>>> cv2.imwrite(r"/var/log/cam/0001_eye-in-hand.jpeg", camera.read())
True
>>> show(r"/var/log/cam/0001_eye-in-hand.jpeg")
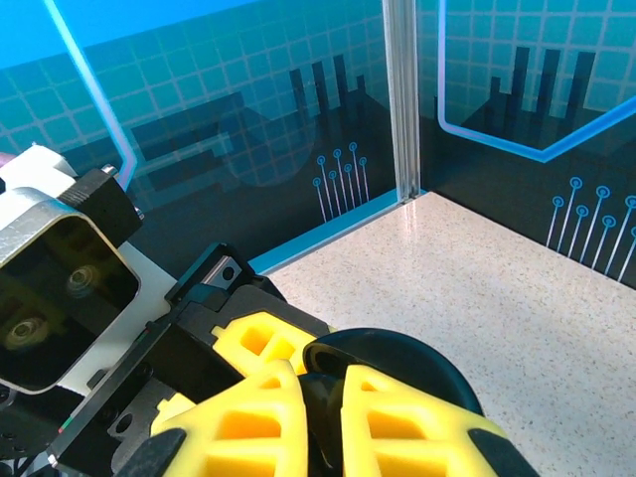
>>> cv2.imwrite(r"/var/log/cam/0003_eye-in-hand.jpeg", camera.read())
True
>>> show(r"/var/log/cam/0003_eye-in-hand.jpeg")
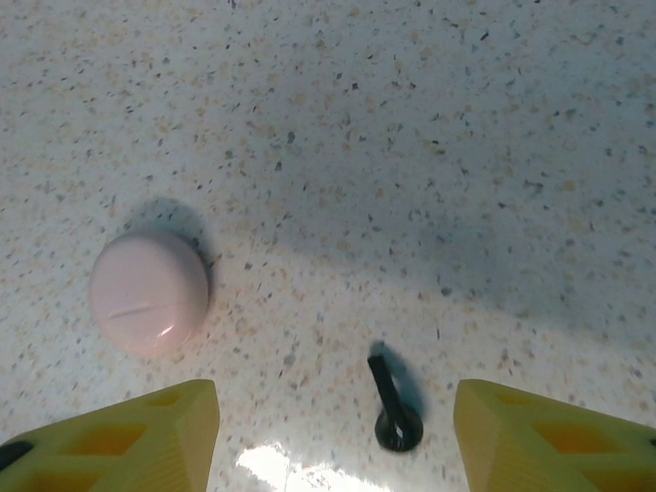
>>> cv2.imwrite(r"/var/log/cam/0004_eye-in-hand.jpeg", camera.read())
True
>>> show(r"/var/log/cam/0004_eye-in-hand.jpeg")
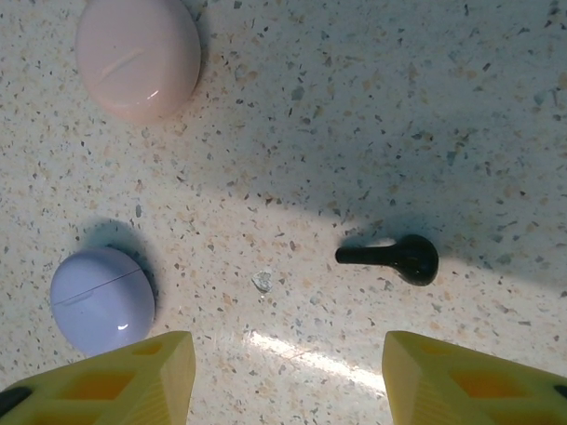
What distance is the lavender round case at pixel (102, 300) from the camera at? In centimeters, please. 14.7 cm
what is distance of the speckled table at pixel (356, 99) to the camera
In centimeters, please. 12.0 cm
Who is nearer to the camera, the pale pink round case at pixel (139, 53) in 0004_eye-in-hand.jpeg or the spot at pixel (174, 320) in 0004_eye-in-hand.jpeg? The pale pink round case at pixel (139, 53) in 0004_eye-in-hand.jpeg
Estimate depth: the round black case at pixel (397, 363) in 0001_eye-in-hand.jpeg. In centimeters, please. 9.0 cm
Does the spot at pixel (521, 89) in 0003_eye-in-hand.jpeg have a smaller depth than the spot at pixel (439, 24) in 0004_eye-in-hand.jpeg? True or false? False
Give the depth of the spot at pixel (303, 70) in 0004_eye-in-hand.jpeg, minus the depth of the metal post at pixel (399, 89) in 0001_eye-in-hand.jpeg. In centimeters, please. -61.7 cm
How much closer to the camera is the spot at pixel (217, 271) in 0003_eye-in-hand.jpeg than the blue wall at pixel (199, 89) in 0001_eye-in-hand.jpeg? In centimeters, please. 42.0 cm
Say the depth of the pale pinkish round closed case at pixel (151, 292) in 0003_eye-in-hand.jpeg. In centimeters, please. 14.6 cm
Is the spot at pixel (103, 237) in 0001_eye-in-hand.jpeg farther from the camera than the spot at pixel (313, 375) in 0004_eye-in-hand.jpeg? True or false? False
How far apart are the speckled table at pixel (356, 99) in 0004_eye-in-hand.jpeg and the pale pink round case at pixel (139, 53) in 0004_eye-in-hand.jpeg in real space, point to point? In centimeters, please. 7.5 cm
